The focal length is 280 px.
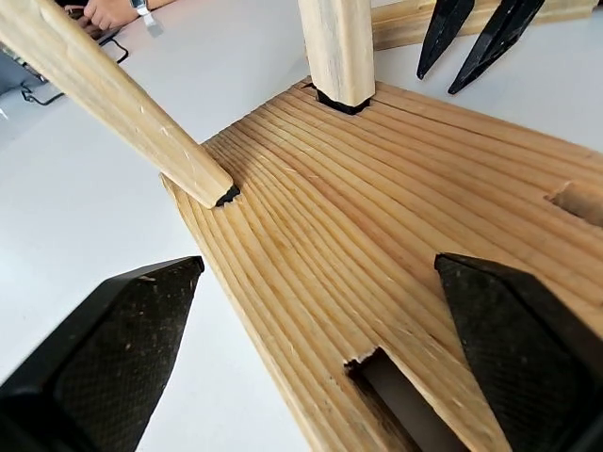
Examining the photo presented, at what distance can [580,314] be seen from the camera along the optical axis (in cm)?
8.0

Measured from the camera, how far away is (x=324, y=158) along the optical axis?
154 millimetres

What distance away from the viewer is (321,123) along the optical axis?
174mm

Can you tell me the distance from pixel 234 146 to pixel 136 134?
72 mm

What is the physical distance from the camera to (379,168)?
138 millimetres

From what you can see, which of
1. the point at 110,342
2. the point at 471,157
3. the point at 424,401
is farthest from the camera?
the point at 471,157

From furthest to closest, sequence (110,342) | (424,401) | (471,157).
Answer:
(471,157), (424,401), (110,342)

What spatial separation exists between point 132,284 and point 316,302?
0.198 feet

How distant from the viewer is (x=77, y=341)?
52 millimetres

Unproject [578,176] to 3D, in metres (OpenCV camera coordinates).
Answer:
(0.100, -0.025, 0.105)

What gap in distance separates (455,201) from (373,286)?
49mm

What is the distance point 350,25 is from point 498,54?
9.2cm

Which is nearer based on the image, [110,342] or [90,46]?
[110,342]

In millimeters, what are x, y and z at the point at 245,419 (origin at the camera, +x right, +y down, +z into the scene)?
(-24, 66, 107)

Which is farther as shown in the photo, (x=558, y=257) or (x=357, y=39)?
(x=357, y=39)

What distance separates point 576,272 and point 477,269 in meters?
0.041

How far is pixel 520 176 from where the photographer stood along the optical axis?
113 mm

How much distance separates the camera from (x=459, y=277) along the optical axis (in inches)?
3.10

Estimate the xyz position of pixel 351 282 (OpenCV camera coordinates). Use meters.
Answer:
(0.016, 0.015, 0.107)

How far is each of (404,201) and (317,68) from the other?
0.107 m

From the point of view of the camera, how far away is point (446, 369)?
0.274ft

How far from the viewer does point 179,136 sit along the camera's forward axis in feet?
0.429

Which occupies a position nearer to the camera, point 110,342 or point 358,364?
point 110,342
